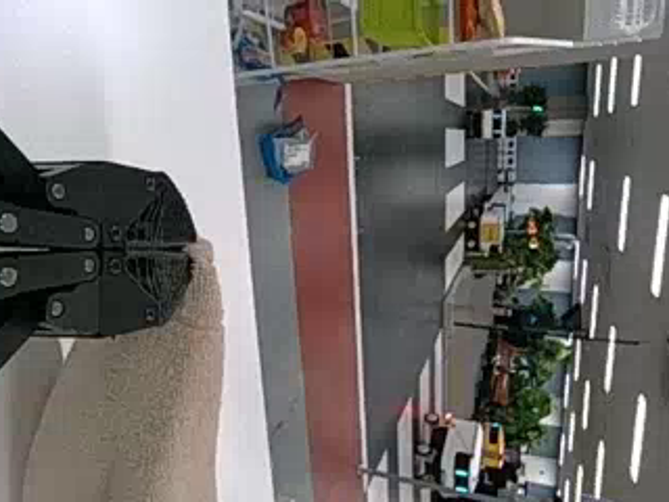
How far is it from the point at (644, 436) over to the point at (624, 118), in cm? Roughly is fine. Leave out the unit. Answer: 537
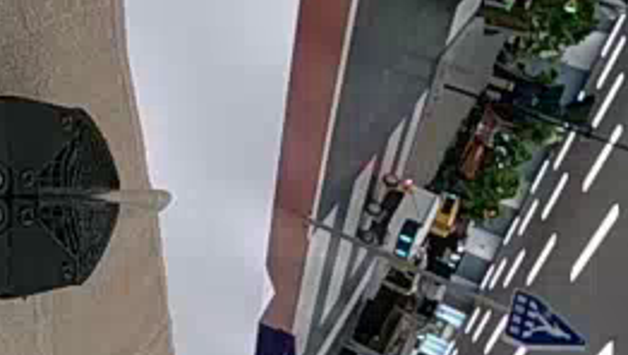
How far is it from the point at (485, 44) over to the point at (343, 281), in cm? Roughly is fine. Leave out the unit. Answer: 501
